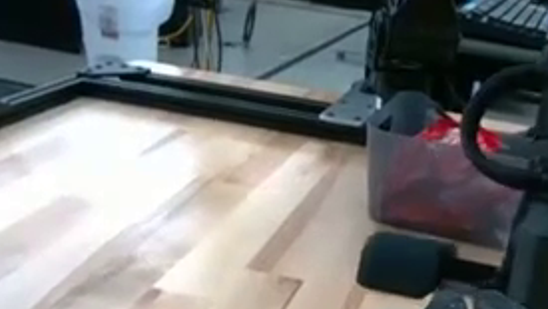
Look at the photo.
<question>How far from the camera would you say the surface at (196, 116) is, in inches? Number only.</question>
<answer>30</answer>
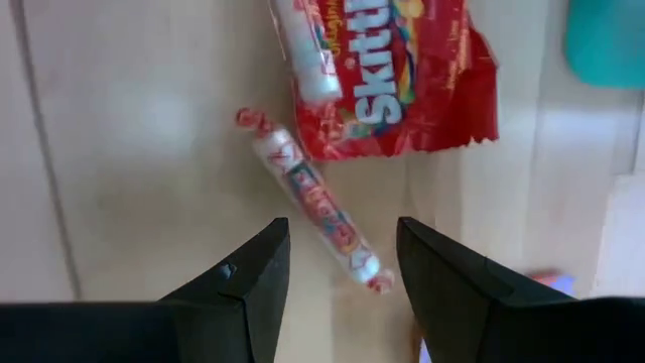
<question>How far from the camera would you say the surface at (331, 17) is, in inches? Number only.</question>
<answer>4</answer>
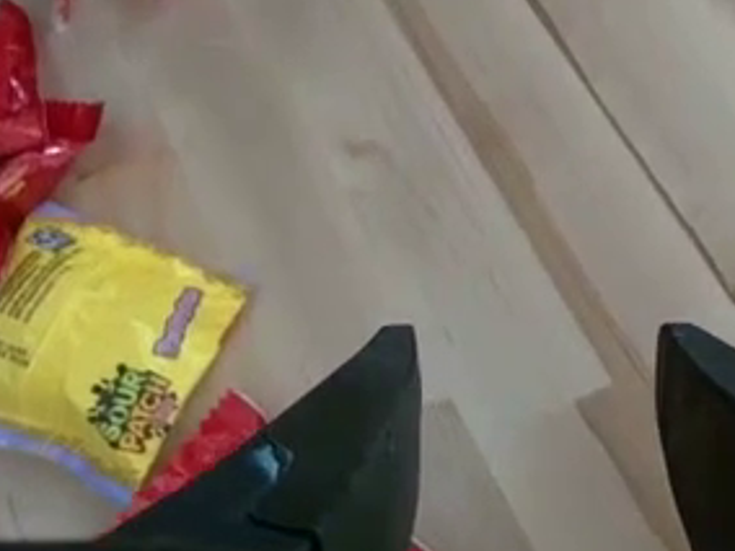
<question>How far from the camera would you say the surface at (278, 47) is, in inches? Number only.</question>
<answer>12</answer>
